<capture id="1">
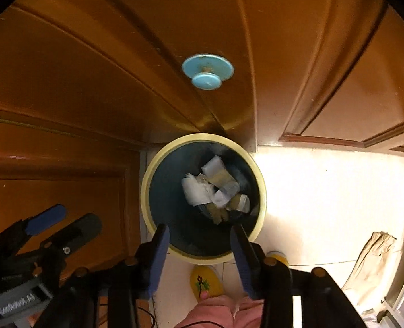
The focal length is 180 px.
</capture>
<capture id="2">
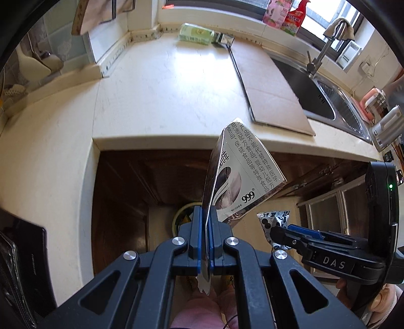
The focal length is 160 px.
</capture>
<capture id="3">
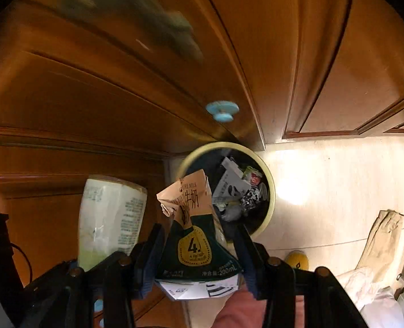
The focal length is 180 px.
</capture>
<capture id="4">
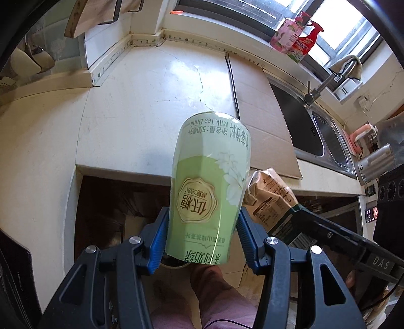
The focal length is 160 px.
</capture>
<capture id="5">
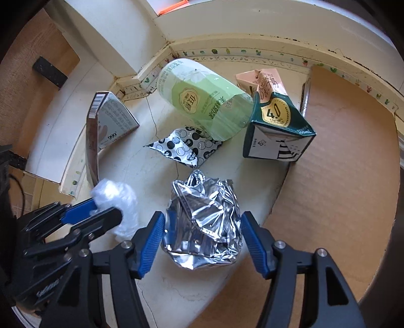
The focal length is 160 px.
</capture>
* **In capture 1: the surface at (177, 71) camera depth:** 130 mm
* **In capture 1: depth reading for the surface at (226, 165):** 460 mm
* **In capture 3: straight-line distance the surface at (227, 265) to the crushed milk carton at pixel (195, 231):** 36 mm
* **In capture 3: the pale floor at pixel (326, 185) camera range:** 479 mm
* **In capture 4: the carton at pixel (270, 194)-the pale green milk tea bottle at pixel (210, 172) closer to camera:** the pale green milk tea bottle
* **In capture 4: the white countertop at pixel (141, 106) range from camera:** 256 mm
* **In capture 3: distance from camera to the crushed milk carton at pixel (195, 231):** 115 mm
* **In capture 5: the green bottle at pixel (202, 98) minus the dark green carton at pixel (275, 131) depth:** 27 mm
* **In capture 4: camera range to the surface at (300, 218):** 115 mm
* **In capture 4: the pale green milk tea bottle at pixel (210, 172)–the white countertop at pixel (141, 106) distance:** 234 mm
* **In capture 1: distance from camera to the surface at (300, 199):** 454 mm
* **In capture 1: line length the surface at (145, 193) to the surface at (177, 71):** 260 mm
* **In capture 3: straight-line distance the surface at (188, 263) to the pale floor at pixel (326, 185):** 580 mm
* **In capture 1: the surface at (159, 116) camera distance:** 252 mm
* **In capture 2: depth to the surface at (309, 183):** 648 mm
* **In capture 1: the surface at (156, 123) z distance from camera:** 280 mm
